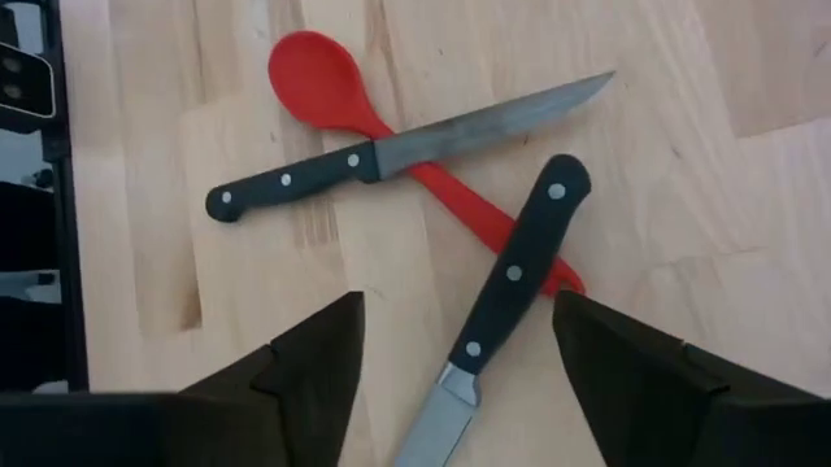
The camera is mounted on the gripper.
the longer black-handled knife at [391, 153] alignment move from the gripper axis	Left: 2.3 cm; up: 2.1 cm
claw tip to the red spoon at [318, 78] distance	16.5 cm
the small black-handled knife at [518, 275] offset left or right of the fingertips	Right: 3.0 cm
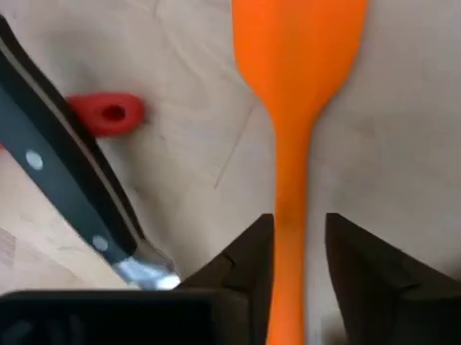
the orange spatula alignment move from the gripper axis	Left: 0.2 cm; up: 4.7 cm
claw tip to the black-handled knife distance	8.5 cm
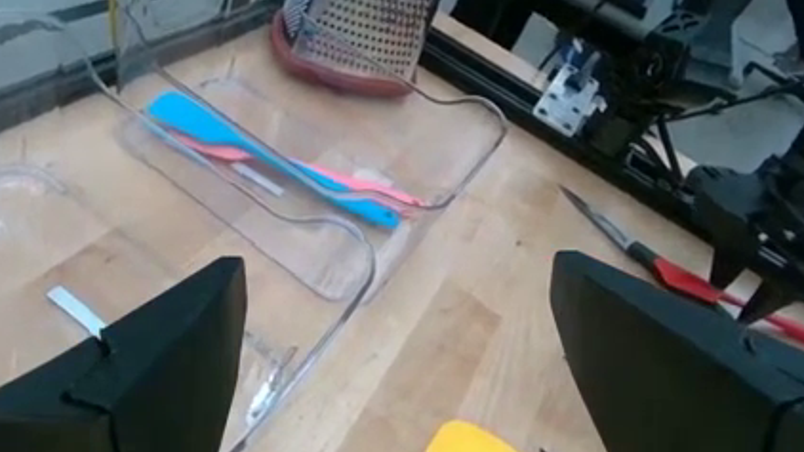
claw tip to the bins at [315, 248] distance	32.7 cm
